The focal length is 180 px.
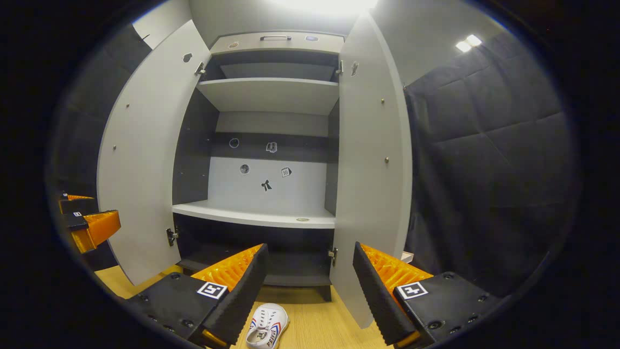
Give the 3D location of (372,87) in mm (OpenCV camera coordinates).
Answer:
(105, -168, 249)

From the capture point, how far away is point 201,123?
0.520 metres

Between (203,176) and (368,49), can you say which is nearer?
(368,49)

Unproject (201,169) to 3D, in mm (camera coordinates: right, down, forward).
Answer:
(-415, -22, 570)

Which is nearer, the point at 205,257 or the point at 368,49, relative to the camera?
the point at 368,49

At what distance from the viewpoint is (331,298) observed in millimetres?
401

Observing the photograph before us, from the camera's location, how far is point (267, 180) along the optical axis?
67.6 cm

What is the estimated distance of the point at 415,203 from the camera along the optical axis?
100.0 centimetres

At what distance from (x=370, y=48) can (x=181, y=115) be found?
51.8 centimetres

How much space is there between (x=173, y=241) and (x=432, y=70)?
5.240 feet

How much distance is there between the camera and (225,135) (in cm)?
66.1

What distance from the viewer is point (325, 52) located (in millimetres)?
482

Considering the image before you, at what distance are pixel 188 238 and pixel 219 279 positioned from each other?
50.9cm

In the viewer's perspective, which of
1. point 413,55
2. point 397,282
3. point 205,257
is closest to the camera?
point 397,282

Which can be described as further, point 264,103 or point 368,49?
point 264,103

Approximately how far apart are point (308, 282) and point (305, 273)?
47 mm

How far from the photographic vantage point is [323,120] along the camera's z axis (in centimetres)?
72.4

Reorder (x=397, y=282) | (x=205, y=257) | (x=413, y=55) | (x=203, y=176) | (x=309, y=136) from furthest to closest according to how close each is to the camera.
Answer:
(x=413, y=55), (x=309, y=136), (x=203, y=176), (x=205, y=257), (x=397, y=282)

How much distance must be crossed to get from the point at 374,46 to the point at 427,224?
3.561 ft

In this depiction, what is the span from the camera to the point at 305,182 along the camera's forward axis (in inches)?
27.40

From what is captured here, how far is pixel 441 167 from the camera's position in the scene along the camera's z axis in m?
0.787

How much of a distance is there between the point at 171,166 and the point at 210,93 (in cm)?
32.7

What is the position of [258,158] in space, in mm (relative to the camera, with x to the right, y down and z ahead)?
(-209, -71, 676)
